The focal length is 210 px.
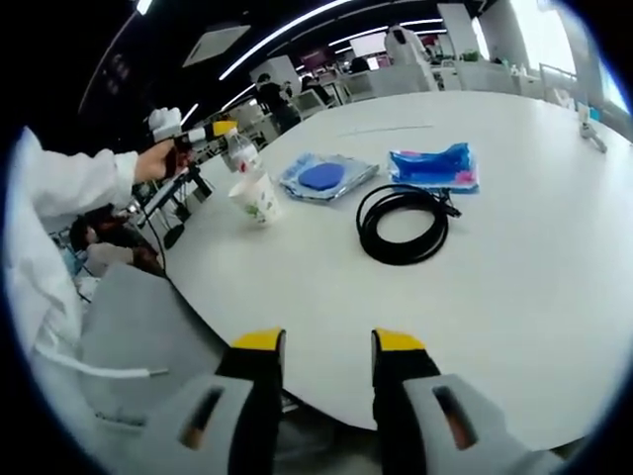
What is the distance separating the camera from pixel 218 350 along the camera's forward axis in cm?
21.4

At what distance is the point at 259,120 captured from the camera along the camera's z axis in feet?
12.25

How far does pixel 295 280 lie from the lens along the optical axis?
239 millimetres

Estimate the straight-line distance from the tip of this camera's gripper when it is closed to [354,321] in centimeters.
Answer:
5.4

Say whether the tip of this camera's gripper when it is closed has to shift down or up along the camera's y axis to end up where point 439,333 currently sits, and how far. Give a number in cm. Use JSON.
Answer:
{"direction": "down", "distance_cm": 2.0}

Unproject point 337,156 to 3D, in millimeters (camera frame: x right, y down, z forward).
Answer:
(26, -171, 402)

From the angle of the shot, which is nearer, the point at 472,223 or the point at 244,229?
the point at 472,223

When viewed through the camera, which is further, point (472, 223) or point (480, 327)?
point (472, 223)

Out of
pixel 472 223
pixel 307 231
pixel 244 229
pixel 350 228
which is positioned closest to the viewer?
pixel 472 223

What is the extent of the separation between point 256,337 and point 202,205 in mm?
735

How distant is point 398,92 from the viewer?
1206 mm

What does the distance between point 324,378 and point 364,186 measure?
273 mm

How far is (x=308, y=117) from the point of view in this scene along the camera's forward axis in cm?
268.7

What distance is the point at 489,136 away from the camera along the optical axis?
11.63 inches

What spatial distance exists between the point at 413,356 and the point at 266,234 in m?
0.30

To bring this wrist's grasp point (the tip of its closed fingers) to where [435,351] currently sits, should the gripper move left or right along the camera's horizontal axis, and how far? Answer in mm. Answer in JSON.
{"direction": "right", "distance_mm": 74}

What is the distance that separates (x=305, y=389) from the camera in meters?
0.14

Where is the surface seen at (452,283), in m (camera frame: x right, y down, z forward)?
(0.115, 0.039, 0.160)

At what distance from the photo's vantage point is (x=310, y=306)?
0.676 feet

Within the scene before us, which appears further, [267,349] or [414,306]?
[414,306]

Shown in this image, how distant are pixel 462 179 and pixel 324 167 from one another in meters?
0.26

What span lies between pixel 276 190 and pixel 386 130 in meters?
0.33

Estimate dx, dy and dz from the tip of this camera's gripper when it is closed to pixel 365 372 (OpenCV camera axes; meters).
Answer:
(0.021, 0.050, 0.011)

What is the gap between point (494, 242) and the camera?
16.3 centimetres

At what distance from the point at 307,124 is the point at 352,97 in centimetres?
197.1

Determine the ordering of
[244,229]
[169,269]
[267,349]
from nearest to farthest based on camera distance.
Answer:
[267,349] < [244,229] < [169,269]

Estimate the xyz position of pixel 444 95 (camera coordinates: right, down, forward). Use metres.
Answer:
(0.507, -0.615, 0.613)
